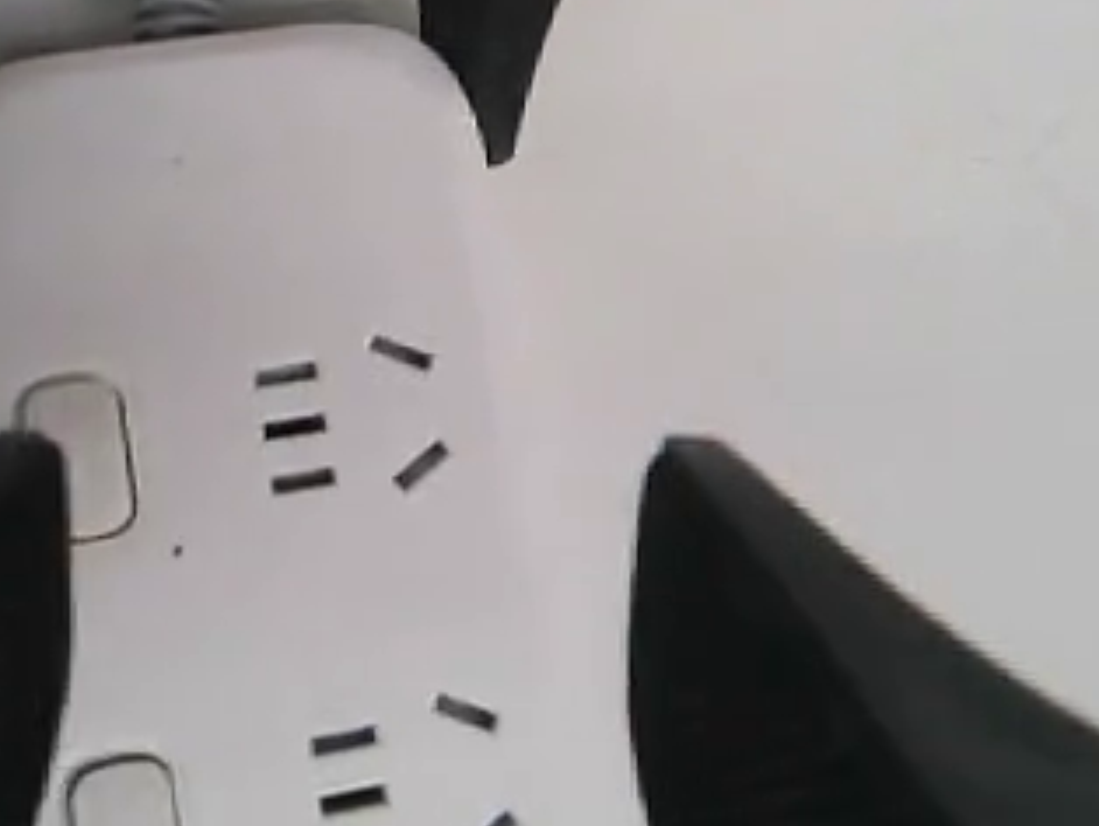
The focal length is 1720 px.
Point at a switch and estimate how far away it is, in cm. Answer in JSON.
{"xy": [75, 411], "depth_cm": 19.8}
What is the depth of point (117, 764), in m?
0.19
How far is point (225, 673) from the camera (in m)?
0.19
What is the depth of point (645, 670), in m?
0.12
